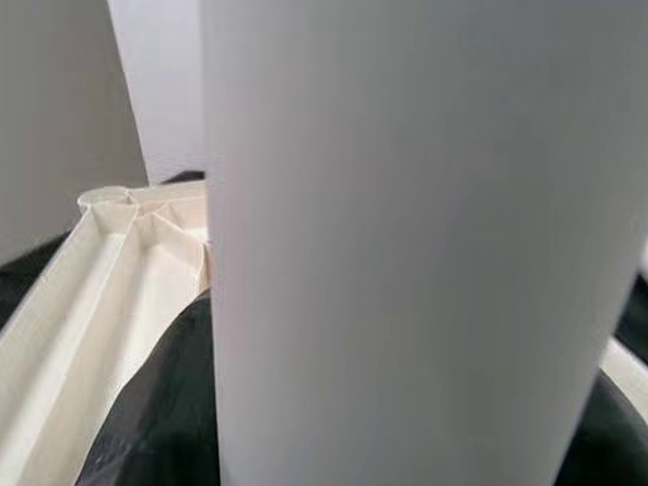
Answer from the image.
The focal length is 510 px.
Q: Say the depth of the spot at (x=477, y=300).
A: 5.0 cm
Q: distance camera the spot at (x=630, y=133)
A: 4.7 cm
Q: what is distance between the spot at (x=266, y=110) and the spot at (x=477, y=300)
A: 2.7 cm
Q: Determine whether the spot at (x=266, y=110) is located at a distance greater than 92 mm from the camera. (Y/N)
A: N
